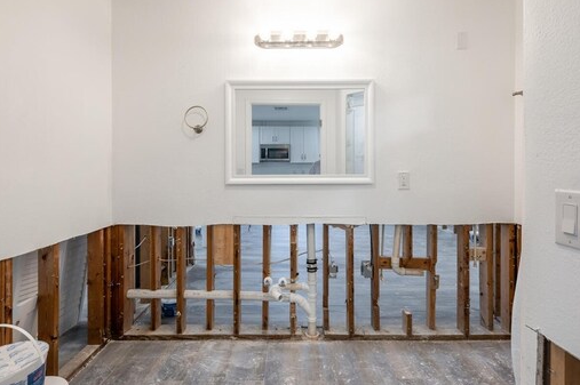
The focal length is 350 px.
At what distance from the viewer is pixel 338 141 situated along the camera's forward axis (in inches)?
89.6

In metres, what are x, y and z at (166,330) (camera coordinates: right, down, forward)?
(-0.83, 0.93, 2.36)

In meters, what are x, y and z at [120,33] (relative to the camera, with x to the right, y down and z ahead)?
(-1.08, -1.01, 2.25)

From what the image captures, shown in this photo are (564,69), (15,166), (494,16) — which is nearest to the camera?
(564,69)

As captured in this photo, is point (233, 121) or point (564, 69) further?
point (233, 121)

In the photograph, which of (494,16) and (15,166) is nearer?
(15,166)

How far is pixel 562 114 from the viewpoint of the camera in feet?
2.12

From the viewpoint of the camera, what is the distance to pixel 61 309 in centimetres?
231

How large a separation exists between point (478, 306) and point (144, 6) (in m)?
3.16

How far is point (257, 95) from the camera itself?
2.26 metres

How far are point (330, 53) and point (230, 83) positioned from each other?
660 millimetres

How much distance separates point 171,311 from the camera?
2.59 meters

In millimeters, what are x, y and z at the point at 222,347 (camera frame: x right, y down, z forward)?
(-419, 966, 2184)

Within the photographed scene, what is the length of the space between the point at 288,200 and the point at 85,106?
1304mm

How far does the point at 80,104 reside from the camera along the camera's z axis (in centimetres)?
196

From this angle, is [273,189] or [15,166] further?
[273,189]

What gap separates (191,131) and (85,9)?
2.85 ft

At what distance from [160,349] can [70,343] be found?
61 cm

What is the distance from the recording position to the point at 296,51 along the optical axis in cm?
224

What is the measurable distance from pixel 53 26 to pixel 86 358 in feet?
5.89

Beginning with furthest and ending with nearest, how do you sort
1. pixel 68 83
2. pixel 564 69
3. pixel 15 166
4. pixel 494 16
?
pixel 494 16
pixel 68 83
pixel 15 166
pixel 564 69

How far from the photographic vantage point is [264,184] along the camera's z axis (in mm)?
2273

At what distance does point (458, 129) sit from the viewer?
7.38ft
